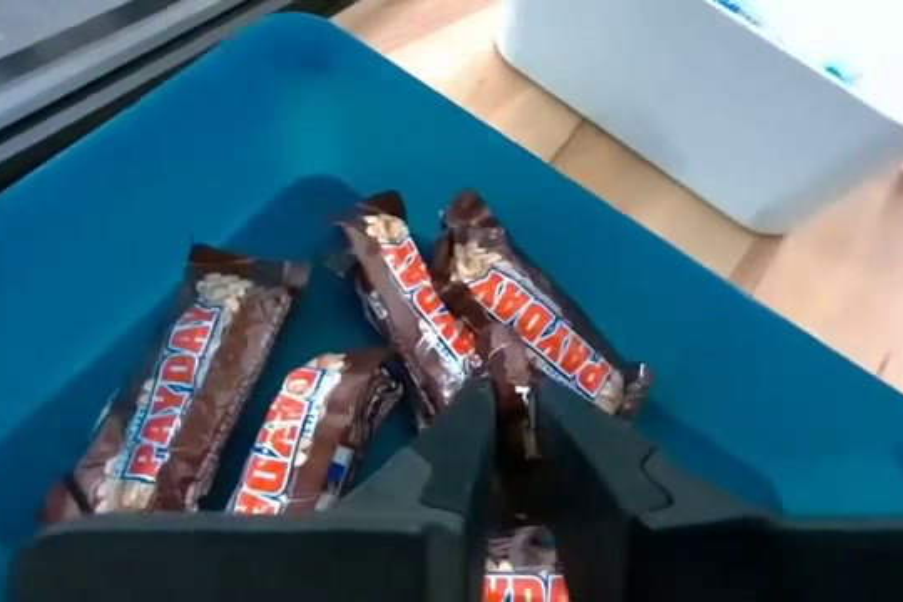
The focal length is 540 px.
Taking leftward in the camera view as positive, is the sideways position of the dark brown-red candy bar at (144, 470) minus that of the gripper positive or negative?

positive

Which gripper side, left or right, should face the dark brown-red candy bar at (144, 470) for a sideways push, as the camera sees it?

left

Which side of the image centre is crowded by the white handled bin at (746, 122), left or right?

right

Is the claim 'the white handled bin at (746, 122) is not on the left side of the photo' correct?

yes

